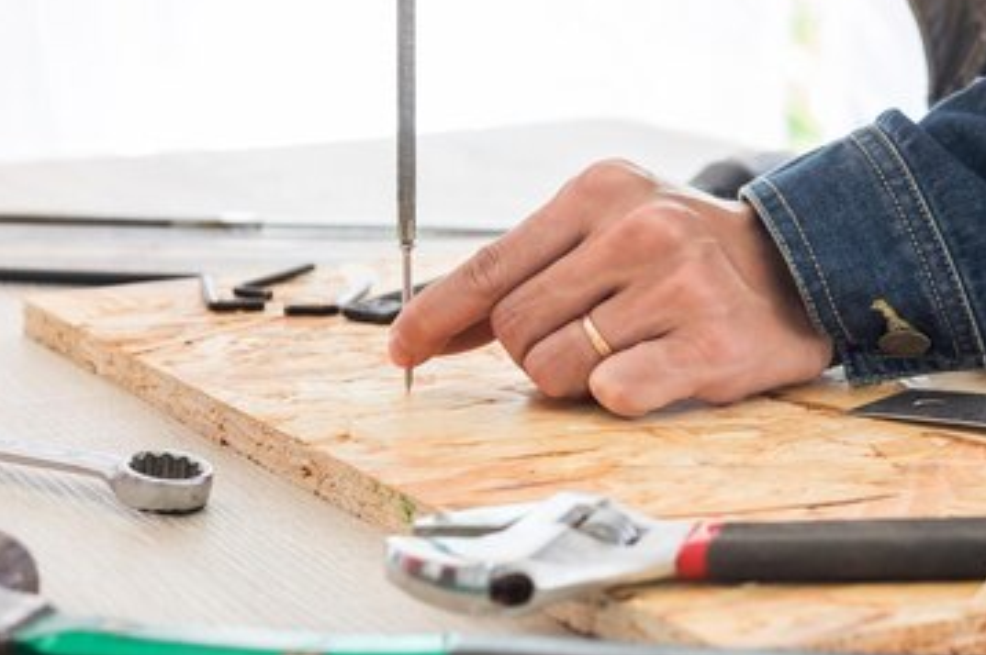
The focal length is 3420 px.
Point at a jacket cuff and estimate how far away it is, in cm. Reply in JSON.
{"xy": [871, 254], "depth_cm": 100.1}
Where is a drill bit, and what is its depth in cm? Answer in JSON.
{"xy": [408, 67], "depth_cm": 100.1}
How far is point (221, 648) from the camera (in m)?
0.725
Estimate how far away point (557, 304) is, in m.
0.990
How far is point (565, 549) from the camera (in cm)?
79.6
